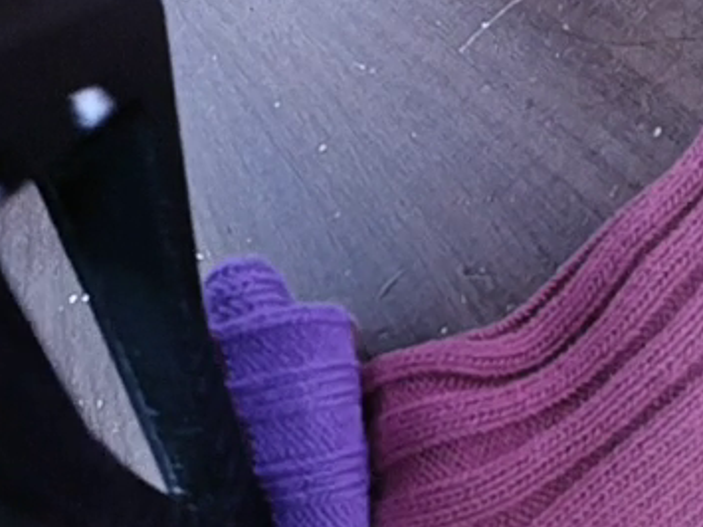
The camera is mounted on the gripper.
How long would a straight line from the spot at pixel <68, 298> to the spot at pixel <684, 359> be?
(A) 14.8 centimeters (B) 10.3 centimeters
A
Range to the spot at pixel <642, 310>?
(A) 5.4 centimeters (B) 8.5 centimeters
B
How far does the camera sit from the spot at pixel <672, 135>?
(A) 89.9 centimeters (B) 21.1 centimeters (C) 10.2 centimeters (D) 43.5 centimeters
C
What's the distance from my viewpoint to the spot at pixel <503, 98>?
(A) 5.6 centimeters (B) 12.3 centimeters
B
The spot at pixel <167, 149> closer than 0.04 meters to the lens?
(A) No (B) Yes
A
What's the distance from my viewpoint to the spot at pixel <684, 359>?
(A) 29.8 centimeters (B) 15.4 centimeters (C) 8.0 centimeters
C
